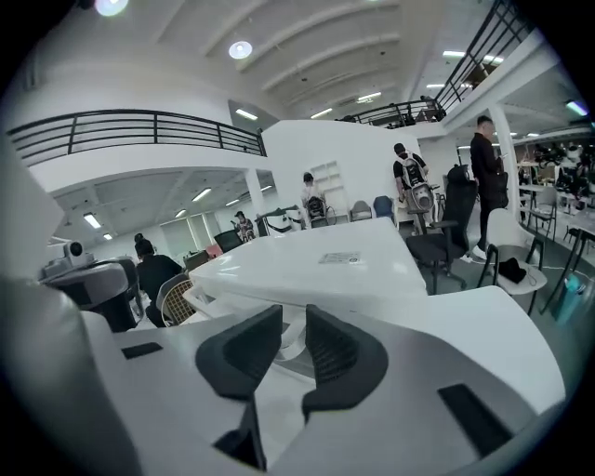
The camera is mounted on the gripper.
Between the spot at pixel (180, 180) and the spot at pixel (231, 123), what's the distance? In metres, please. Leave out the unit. 1.86
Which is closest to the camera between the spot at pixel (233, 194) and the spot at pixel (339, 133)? spot at pixel (339, 133)
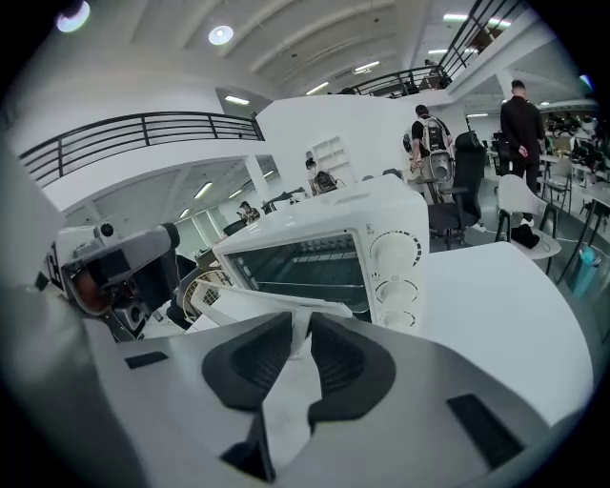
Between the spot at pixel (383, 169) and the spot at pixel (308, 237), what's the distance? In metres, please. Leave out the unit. 3.42
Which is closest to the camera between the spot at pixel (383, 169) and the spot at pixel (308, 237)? spot at pixel (308, 237)
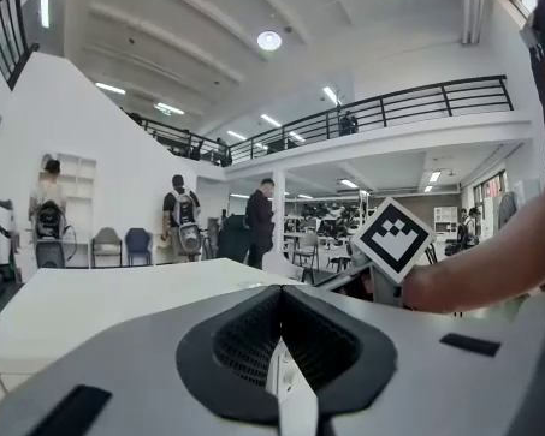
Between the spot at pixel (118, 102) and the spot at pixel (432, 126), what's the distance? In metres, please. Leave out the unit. 7.84
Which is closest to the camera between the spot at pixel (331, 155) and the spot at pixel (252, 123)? spot at pixel (331, 155)
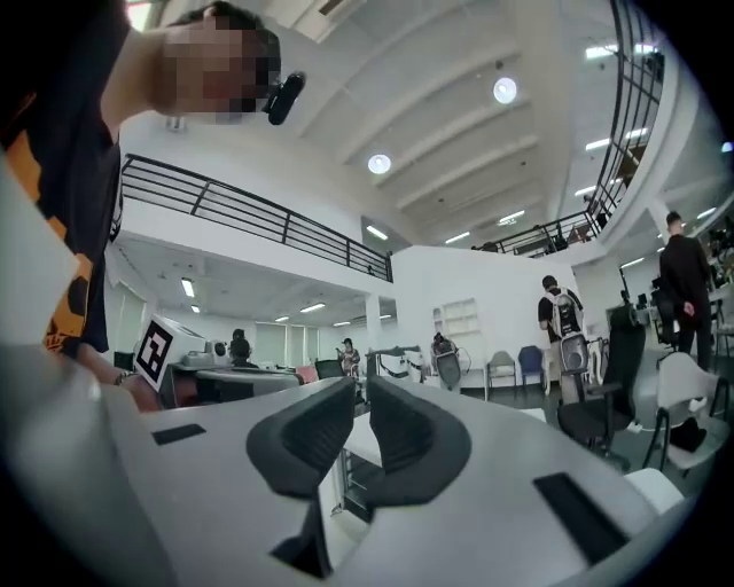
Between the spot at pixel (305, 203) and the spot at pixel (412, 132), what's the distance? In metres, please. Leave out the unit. 2.99
